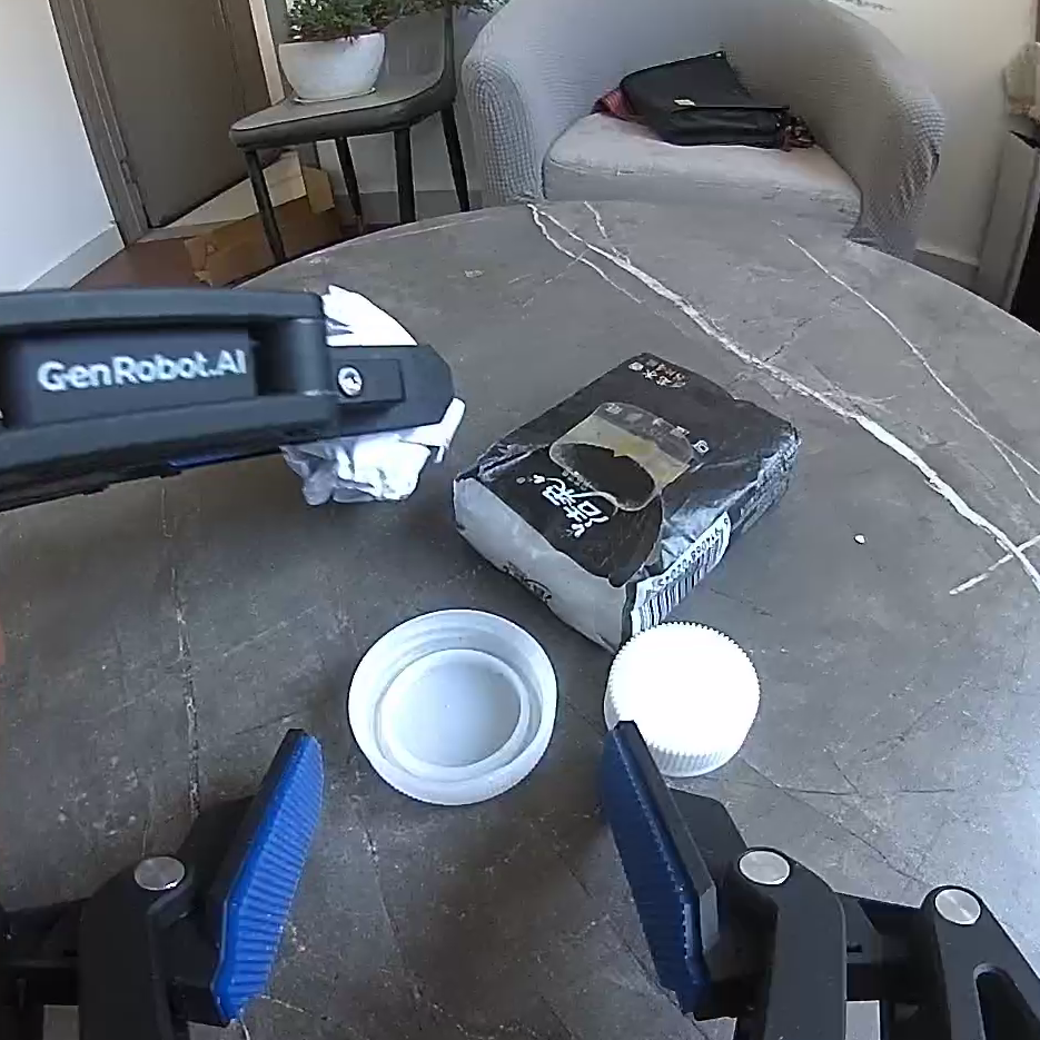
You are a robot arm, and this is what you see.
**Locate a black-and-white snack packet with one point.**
(624, 485)

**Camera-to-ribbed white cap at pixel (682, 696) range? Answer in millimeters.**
About 124 millimetres.

